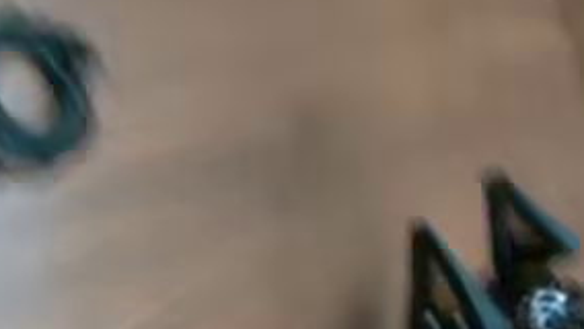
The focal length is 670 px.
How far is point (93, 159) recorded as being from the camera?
1.743ft

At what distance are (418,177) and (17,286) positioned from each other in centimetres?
44.4

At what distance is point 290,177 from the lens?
25.69 inches

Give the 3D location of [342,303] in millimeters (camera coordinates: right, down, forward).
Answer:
(44, 129, 661)

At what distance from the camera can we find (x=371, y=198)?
710 mm

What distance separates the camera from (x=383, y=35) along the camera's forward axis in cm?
77.2

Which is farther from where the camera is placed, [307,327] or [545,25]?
[545,25]

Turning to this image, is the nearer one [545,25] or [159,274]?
[159,274]

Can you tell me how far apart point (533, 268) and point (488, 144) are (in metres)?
0.334

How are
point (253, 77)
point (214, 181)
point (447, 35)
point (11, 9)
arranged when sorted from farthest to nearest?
point (447, 35), point (253, 77), point (214, 181), point (11, 9)

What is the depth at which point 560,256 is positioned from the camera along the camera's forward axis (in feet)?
1.698

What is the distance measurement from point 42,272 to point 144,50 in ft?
0.693

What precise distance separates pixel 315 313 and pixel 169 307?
15.0 cm

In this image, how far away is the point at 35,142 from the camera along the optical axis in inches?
19.59

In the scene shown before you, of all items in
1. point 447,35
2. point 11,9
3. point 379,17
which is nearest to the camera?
point 11,9

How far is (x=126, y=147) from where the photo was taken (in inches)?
21.73

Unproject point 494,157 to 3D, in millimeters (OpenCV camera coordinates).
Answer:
(237, -11, 844)

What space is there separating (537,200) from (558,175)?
6.2 cm

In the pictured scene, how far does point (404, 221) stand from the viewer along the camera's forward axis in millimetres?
732

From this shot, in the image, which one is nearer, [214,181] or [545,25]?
[214,181]

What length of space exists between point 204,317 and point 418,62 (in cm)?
40.1

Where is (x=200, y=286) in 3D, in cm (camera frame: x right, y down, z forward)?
(-7.9, 10.3, 57.1)

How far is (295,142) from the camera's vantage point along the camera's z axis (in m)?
0.664
